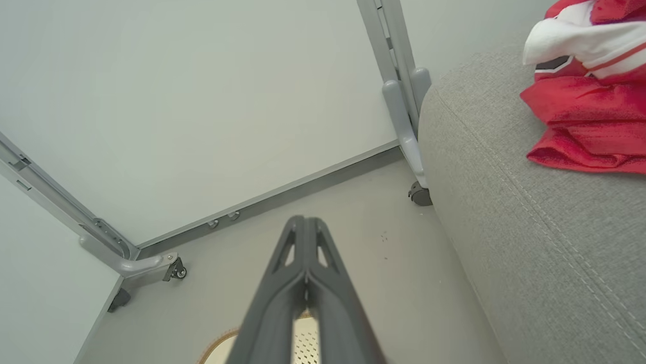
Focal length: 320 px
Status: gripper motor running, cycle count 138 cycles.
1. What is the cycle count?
138 cycles
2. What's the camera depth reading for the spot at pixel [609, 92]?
240 millimeters
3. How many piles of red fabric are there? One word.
One
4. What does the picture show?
A gripper points down at a grey floor with white panels on wheeled stands, a rounded woven-topped object, and a grey upholstered piece holding folded red and white fabric.
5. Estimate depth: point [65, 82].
696 millimeters
